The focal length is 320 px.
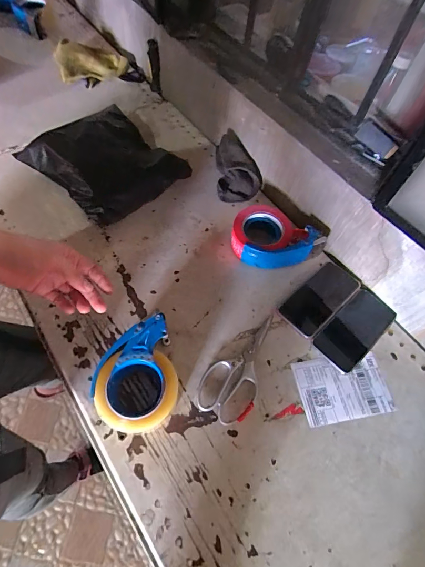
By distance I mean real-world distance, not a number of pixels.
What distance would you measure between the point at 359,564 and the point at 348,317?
43.0 cm

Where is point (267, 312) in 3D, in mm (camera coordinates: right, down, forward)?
(100, 53, 586)

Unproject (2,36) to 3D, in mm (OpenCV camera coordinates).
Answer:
(-685, -807, 1055)

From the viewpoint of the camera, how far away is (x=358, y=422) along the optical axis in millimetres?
503

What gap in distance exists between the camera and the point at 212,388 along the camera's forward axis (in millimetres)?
509

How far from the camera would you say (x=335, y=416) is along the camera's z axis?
1.656 ft

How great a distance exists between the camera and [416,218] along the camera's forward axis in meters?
0.466

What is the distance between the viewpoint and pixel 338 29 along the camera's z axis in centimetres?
66.7

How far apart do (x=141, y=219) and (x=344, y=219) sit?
40.1 cm

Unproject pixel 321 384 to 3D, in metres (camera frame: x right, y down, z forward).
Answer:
(0.179, 0.166, 0.529)

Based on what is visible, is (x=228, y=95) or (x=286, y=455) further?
(x=228, y=95)

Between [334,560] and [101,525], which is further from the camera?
[101,525]

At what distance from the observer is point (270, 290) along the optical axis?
1.997 feet

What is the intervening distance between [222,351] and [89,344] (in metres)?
0.222

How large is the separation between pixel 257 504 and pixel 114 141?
69.2cm

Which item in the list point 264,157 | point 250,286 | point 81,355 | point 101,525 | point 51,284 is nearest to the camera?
point 51,284

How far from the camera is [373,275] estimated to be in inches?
23.69

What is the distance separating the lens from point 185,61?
2.534ft

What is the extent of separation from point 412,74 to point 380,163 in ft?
0.457

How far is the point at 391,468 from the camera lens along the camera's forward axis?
474mm

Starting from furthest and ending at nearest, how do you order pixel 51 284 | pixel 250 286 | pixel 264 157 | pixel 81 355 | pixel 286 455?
pixel 264 157 > pixel 250 286 > pixel 81 355 > pixel 286 455 > pixel 51 284

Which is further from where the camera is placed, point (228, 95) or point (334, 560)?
point (228, 95)

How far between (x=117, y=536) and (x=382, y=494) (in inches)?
36.67
